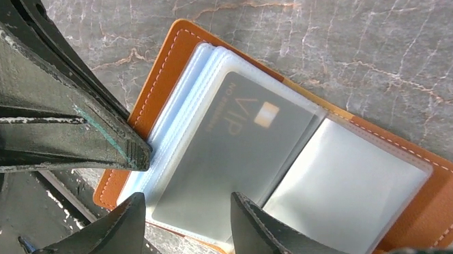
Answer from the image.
**Given the grey credit card near (256, 129), is the card holder near (441, 210) down or up from it in the picture?**
down

**Keeping the card holder near (441, 210) fixed, does the gripper need to slide rightward to come in line with it? Reply YES or NO.**
YES

**Going by the photo, to move the card holder near (441, 210) to where the grey credit card near (256, 129) is, would you go right or left?**
left

